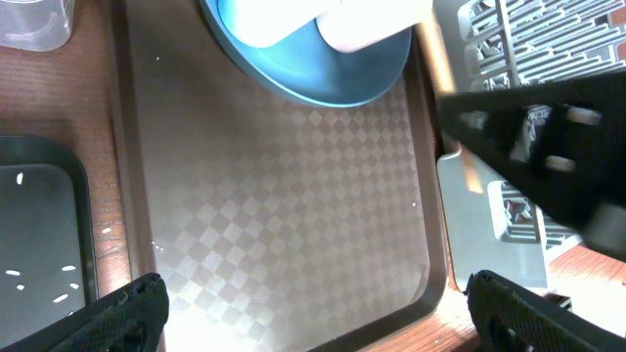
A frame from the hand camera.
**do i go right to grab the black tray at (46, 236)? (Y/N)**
N

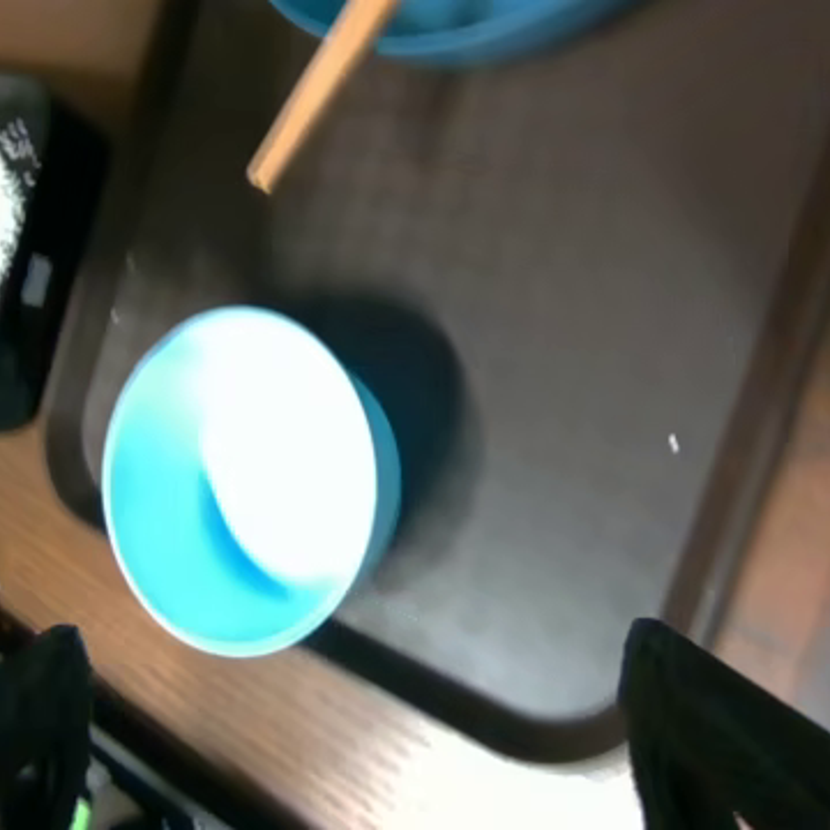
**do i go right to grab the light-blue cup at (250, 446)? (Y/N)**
N

